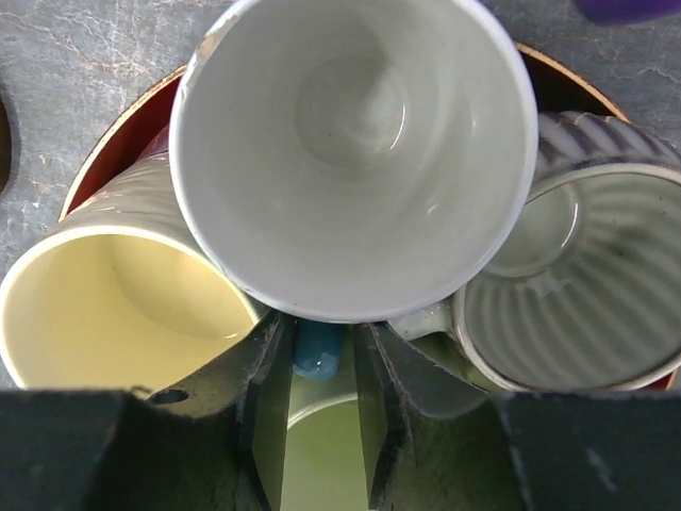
[INFO] Euclidean distance the red tray at (110, 161) to the spot at (534, 312) (mm): 193
[INFO] the pale green cup at (327, 458)–the grey striped cup at (614, 287) distance (mm): 145
[INFO] depth of the pale green cup at (327, 458) (mm): 211
[INFO] the cream cup at (115, 309) farther than the spot at (263, 254) by (mm): 86
[INFO] nearer to lens (the spot at (261, 137) / the grey striped cup at (614, 287)): spot at (261, 137)
